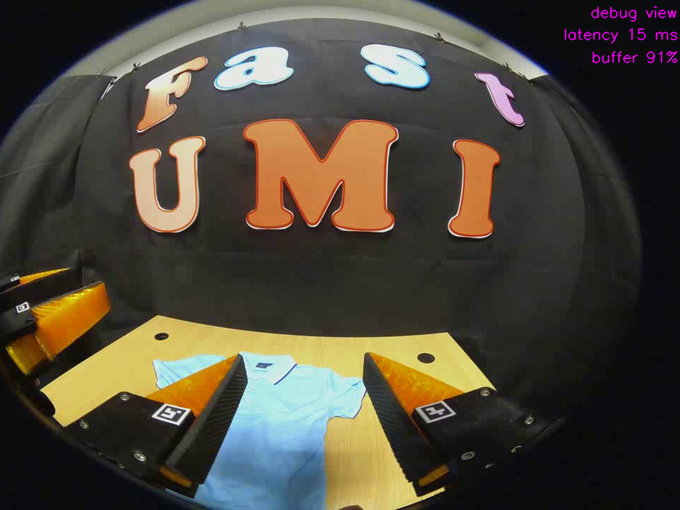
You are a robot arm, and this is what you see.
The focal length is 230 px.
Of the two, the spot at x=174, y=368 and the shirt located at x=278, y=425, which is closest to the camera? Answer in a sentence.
Looking at the spot at x=174, y=368 and the shirt located at x=278, y=425, what sits nearer the lens is the shirt located at x=278, y=425.
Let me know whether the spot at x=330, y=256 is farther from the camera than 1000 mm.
no
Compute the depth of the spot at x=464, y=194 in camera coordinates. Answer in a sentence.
The spot at x=464, y=194 has a depth from the camera of 526 mm.
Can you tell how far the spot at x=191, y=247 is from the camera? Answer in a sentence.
The estimated depth of the spot at x=191, y=247 from the camera is 550 mm.
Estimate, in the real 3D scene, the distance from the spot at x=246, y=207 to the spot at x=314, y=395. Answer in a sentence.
The distance of the spot at x=246, y=207 from the spot at x=314, y=395 is about 520 mm.
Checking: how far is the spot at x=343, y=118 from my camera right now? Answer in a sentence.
The spot at x=343, y=118 lies at roughly 457 mm from the camera.
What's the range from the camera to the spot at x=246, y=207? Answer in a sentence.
The camera is separated from the spot at x=246, y=207 by 520 mm.
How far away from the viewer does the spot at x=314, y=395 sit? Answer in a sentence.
The camera sees the spot at x=314, y=395 at a depth of 390 mm.
